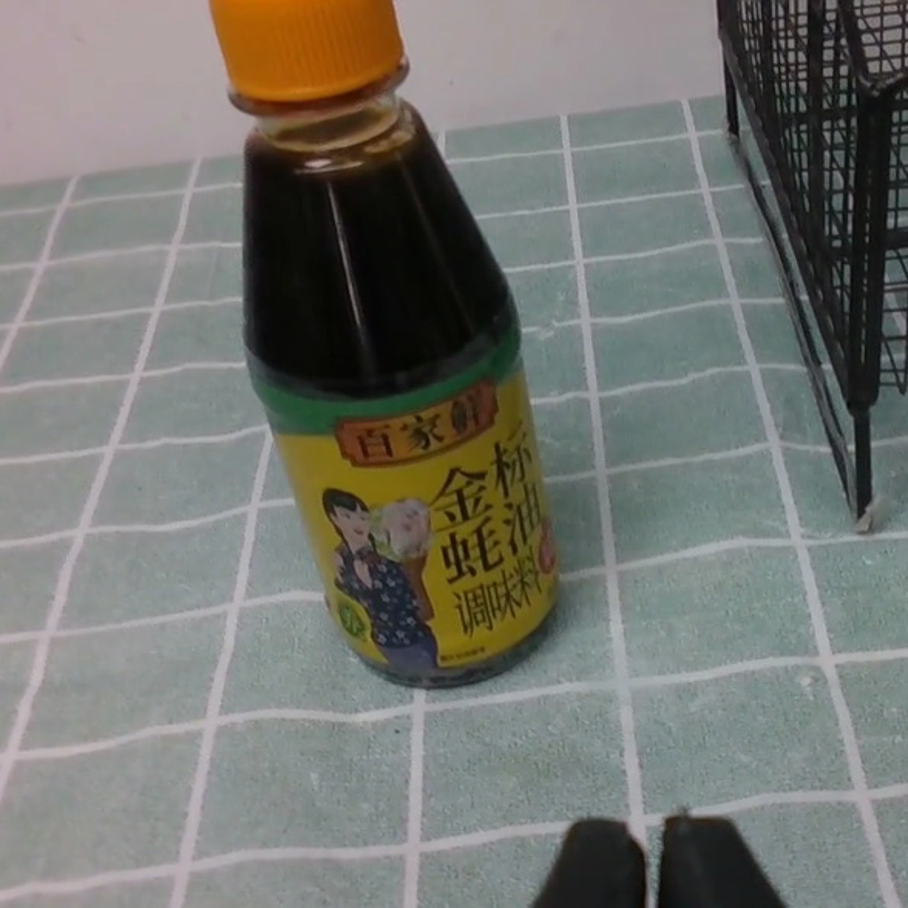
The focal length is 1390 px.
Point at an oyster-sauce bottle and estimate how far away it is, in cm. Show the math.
Position in the image: (405, 402)
Endpoints: (248, 356), (518, 313)
Apparent span = sqrt((518 - 248)^2 + (356 - 313)^2) = 273 px
True span: about 5.3 cm
Depth = focal length * true span / apparent span = 1390 * 5.3 / 273 = 27.0 cm
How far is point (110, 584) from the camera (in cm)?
36.1
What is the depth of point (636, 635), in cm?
33.1
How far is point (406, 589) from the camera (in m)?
0.298
